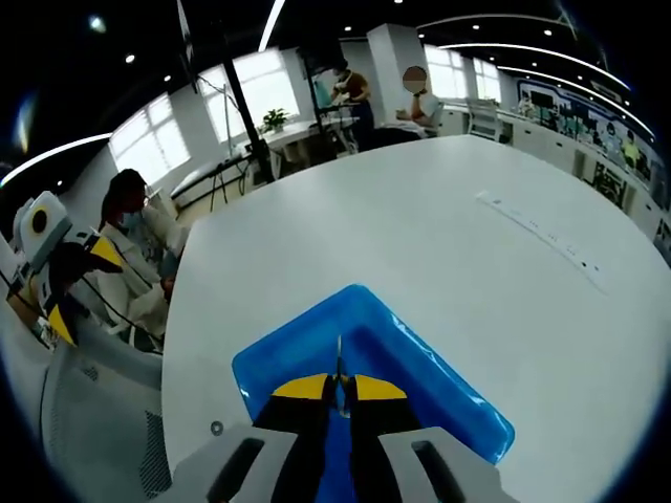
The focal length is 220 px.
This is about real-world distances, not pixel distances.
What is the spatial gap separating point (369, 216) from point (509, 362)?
28.8cm

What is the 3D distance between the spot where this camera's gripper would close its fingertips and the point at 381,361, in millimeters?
61

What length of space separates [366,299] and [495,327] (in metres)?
0.136

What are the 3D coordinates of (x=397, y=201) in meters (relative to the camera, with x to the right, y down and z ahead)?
(0.105, -0.117, 0.372)

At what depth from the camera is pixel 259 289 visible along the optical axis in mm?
278

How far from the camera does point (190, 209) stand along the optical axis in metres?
3.335

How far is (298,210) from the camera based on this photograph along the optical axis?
0.423m

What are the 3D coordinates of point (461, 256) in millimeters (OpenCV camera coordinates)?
(154, -14, 248)

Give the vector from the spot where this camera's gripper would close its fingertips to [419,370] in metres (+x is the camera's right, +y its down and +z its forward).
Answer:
(0.054, 0.012, 0.014)

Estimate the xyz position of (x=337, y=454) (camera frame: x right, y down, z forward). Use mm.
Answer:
(-1, 141, 124)

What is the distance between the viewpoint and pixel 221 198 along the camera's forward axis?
121.52 inches

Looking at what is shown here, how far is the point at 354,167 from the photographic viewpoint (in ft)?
1.820

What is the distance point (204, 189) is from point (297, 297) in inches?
172.46

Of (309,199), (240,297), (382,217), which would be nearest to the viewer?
(240,297)

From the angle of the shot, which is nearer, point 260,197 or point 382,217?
point 382,217

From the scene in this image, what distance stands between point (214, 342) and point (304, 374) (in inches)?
5.08

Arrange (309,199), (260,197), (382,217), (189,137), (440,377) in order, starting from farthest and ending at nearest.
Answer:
1. (189,137)
2. (260,197)
3. (309,199)
4. (382,217)
5. (440,377)

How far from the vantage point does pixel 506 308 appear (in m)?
0.181

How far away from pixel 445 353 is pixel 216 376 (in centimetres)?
23.0

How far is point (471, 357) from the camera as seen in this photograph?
0.522 ft

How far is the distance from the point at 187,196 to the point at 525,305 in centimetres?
472.4

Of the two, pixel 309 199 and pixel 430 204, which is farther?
pixel 309 199

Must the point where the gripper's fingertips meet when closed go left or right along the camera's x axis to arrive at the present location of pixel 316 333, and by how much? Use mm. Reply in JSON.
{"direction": "left", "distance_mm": 23}

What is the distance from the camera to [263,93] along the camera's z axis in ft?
9.342

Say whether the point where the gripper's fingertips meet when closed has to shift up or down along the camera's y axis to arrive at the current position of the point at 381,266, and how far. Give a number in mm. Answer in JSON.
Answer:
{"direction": "up", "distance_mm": 63}

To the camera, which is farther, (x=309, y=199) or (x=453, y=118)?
(x=453, y=118)

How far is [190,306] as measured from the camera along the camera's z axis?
0.926 ft
